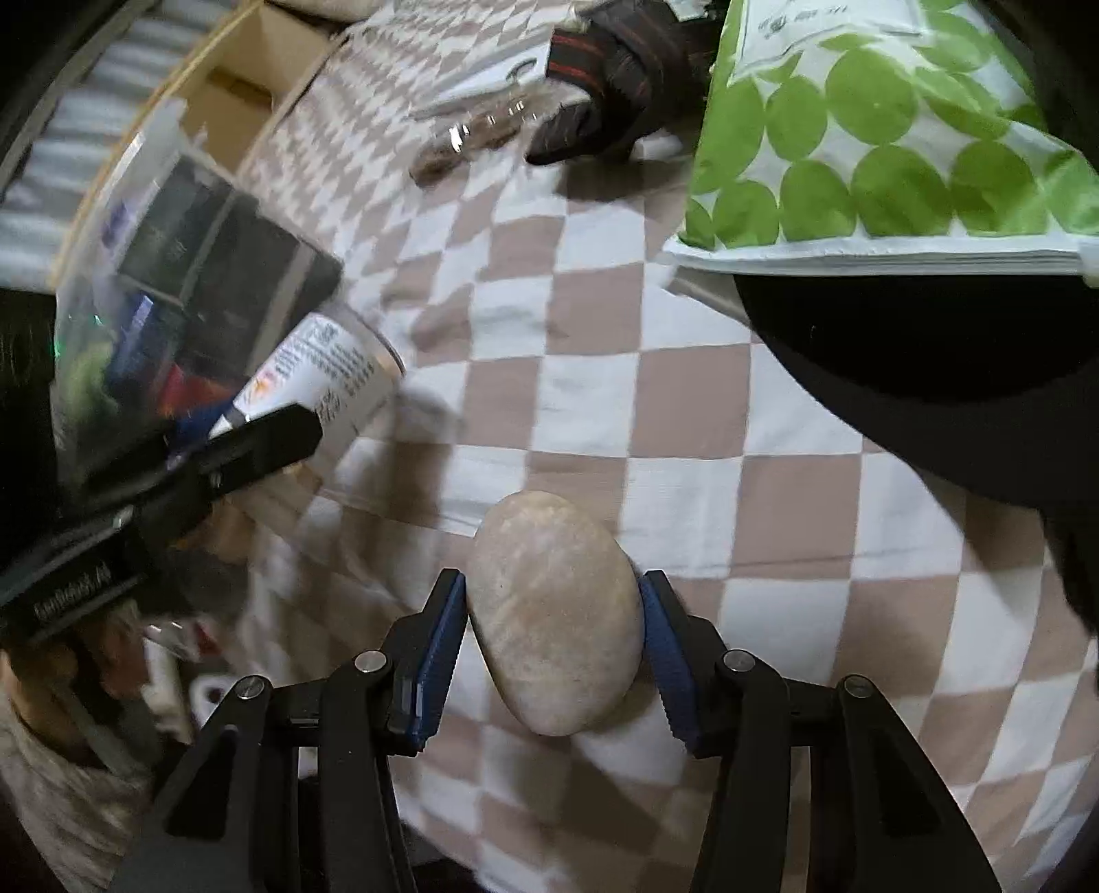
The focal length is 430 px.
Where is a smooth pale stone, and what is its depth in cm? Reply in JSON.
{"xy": [551, 587], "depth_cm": 10.3}
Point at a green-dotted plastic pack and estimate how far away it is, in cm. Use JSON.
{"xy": [795, 169], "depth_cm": 5.9}
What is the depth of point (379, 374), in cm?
14.2
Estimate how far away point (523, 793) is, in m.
0.136
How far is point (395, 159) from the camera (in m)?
0.259
